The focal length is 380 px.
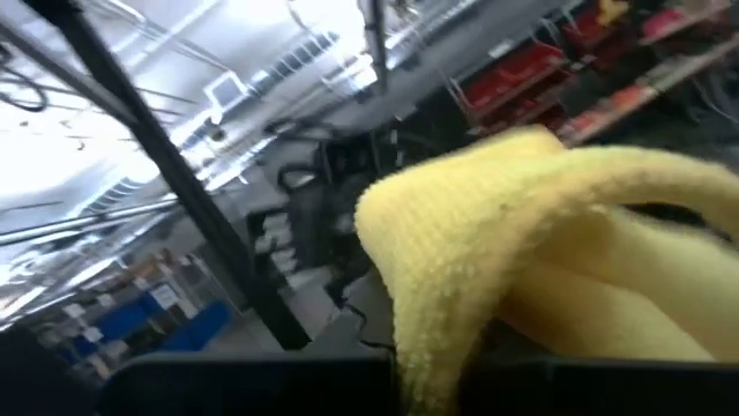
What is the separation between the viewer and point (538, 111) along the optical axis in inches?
162.26

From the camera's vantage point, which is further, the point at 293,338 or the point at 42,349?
the point at 42,349

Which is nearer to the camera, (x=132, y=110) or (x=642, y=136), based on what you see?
(x=132, y=110)

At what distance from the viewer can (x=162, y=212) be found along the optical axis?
4466 millimetres

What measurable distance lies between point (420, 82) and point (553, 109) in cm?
151.6

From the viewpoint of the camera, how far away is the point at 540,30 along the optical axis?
4157mm

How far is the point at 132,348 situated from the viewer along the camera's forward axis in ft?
10.682

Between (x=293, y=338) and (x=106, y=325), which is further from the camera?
(x=106, y=325)

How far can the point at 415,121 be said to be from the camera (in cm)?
447.8

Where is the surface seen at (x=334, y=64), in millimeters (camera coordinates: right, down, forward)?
(-408, -1649, 4195)

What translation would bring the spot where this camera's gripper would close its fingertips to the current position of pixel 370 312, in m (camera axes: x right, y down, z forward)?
(-0.011, 0.001, -0.037)

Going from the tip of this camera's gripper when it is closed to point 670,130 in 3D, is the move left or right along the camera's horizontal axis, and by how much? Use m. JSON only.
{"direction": "right", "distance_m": 2.808}

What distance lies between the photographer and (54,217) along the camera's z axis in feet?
12.877

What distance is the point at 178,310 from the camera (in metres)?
3.927

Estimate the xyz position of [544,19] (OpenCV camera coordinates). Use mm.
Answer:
(1946, -2144, 4145)

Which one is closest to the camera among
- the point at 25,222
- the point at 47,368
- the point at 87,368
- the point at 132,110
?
the point at 132,110

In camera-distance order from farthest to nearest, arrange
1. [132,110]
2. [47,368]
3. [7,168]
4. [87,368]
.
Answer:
[7,168] → [87,368] → [47,368] → [132,110]

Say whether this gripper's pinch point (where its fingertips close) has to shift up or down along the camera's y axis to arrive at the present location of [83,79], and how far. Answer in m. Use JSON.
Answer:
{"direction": "up", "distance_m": 0.191}

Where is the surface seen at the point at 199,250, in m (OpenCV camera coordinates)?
(-2.171, 0.498, 4.719)

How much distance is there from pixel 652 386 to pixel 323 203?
0.254m

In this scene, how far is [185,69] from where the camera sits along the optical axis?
11.461 feet

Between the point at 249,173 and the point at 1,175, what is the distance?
89.70 inches

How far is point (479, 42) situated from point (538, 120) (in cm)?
113.5

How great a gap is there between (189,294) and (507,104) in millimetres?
4192

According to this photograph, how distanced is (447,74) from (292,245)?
451.1 centimetres

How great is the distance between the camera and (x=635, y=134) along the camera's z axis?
3.440 metres

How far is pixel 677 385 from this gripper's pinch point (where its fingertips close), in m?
0.076
